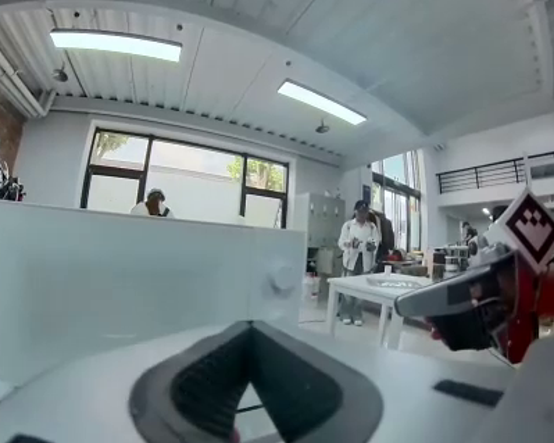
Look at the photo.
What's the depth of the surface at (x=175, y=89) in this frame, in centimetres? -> 224.1 centimetres
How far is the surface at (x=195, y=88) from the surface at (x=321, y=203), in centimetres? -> 275.5 centimetres
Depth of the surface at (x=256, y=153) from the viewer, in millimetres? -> 3667 millimetres
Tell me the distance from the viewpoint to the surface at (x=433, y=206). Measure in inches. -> 240.5 inches
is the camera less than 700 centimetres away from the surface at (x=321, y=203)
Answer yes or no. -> yes
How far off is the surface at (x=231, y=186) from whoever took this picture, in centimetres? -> 349.5 centimetres
